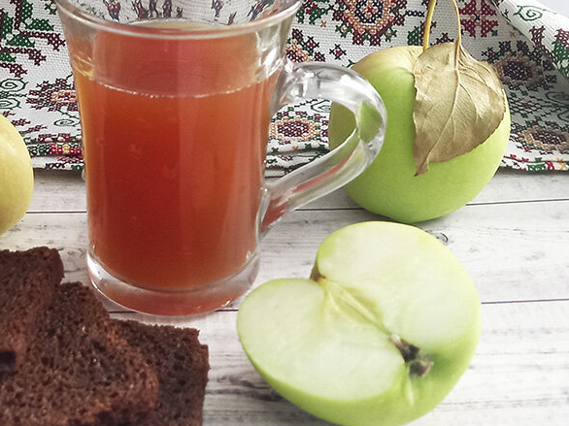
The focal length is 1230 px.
### depth of the glass mug handle
(in centimeters) Reply in plain English.
Roughly 44.0 centimeters from the viewpoint.

### Are the camera and the glass rim separated by more than 25 centimeters? (yes/no)
yes

### What's the depth of the dried brown leaf in this frame (centimeters)? Reply in plain English.
I'd say 45.9 centimeters.

